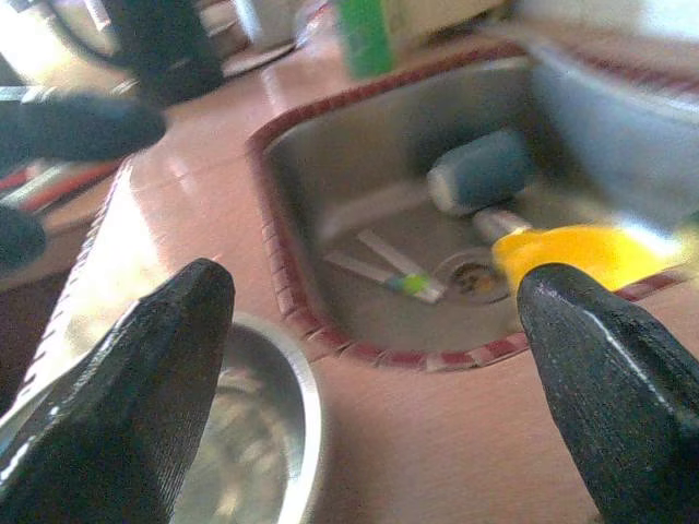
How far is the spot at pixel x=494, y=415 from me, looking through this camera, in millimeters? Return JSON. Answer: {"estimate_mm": 156}
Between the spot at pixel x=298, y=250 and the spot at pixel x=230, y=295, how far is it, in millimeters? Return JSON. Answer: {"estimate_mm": 188}
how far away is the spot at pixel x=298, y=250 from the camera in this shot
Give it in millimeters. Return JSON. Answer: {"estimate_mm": 287}
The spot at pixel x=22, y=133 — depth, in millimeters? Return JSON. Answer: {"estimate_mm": 173}
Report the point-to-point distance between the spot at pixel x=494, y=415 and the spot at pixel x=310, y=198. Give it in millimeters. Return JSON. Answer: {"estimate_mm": 398}
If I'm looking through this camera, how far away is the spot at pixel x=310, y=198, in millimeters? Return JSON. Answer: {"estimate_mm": 520}
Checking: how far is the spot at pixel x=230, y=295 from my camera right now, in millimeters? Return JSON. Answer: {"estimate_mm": 99}
